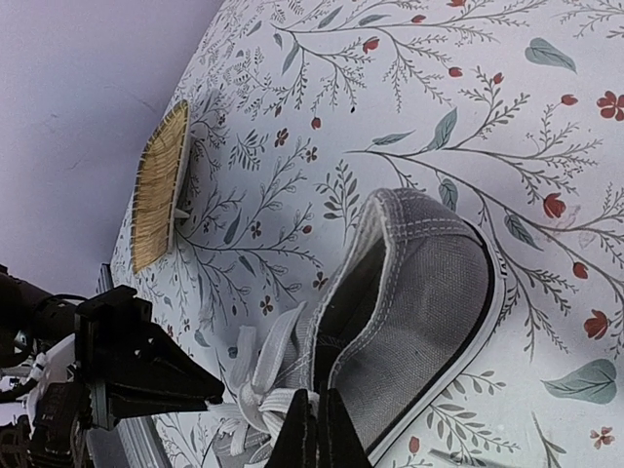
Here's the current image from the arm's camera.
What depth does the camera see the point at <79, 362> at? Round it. 17 cm
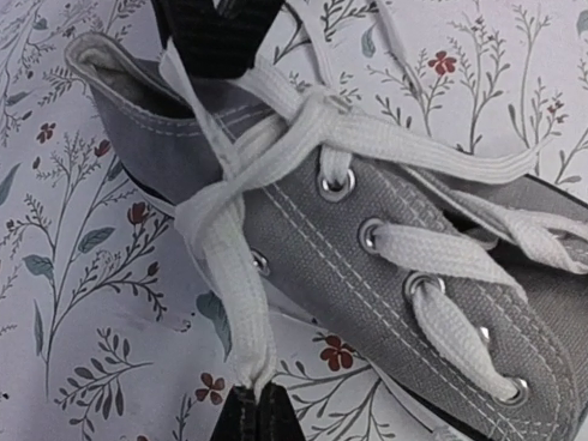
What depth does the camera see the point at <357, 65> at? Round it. 18 cm
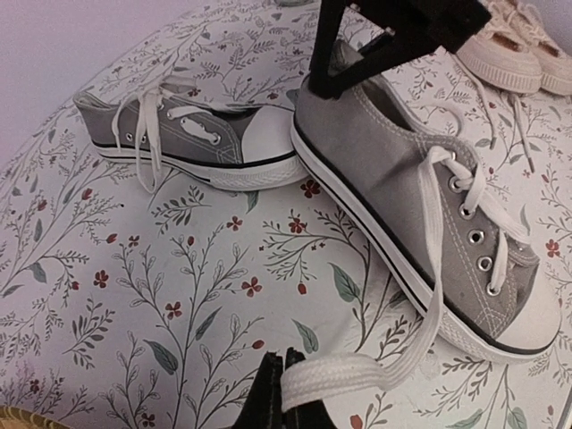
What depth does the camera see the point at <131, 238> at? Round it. 25 cm
